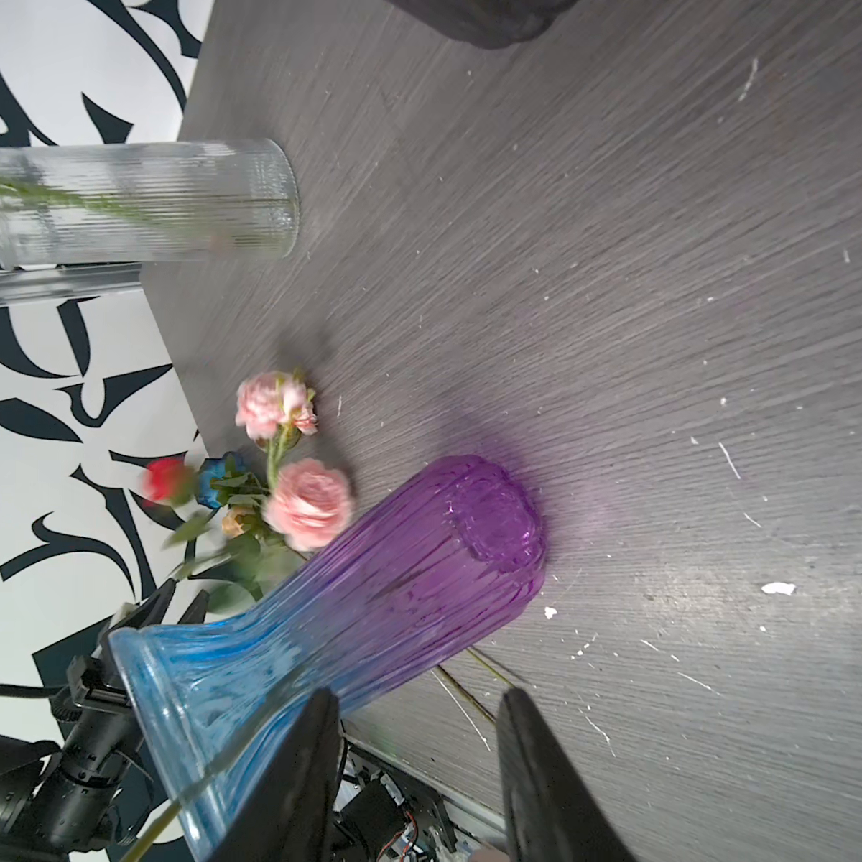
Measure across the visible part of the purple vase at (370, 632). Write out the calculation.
Real span ≈ 20.8 cm
Opposite edges: (150, 750), (543, 540)
Span in the image = √((543 − 150)² + (750 − 540)²) = 446 px
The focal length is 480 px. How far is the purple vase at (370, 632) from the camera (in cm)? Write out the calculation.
Depth = focal length × real span ÷ span in the image = 480 × 20.8 ÷ 446 = 22.4 cm
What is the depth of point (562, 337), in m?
0.26
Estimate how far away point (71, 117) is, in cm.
50.7
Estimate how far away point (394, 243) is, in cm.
33.0
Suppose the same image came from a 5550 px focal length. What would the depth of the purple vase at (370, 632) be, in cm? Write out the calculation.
Depth = focal length × real span ÷ span in the image = 5550 × 20.8 ÷ 446 = 258.8 cm
